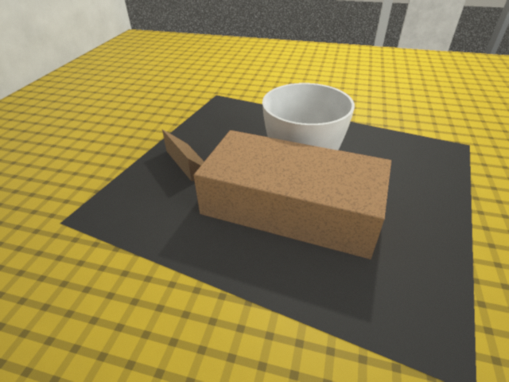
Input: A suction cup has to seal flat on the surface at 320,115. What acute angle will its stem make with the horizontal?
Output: About 11 degrees
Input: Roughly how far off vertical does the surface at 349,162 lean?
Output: About 90 degrees
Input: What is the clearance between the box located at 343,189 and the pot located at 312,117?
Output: About 12 millimeters
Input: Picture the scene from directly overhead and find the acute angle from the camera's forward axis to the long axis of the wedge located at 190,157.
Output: About 33 degrees
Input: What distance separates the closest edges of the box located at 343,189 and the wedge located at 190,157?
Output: About 19 millimeters
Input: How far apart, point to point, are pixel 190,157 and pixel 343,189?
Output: About 201 millimeters
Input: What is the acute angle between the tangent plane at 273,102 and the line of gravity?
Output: About 7 degrees
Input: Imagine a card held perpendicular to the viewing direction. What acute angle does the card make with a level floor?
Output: About 49 degrees
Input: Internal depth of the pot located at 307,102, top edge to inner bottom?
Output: About 71 millimeters
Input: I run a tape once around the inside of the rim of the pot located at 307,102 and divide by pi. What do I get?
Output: About 113 millimeters
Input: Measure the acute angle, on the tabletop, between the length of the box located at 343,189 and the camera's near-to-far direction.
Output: About 69 degrees
